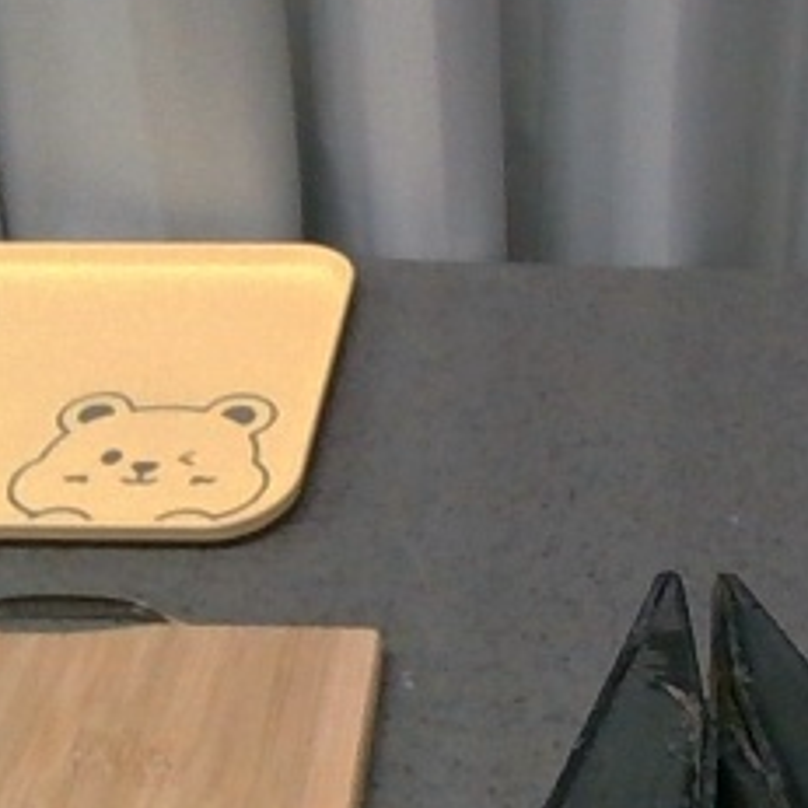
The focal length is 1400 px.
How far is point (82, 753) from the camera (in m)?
0.429
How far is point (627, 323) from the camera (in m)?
0.694
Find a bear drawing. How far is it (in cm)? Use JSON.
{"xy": [127, 463], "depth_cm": 58.2}
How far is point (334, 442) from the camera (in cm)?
60.2
